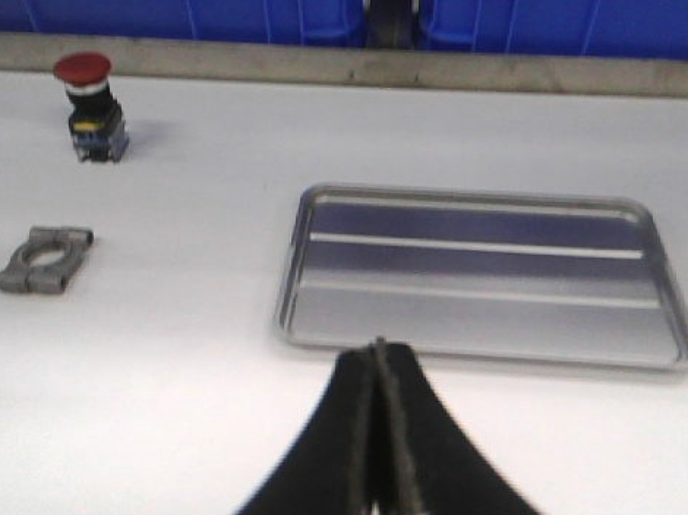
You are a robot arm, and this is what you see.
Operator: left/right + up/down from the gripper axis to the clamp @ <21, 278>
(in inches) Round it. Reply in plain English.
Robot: The in-plane displacement from the gripper axis to the clamp @ <21, 278> amounts to 8 inches left and 5 inches down.
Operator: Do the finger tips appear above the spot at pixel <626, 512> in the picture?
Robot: Yes.
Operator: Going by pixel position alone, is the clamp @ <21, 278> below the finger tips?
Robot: No.
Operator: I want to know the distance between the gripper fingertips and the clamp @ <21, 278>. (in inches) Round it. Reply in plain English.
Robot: The separation between the fingertips and the clamp @ <21, 278> measures 14 inches.
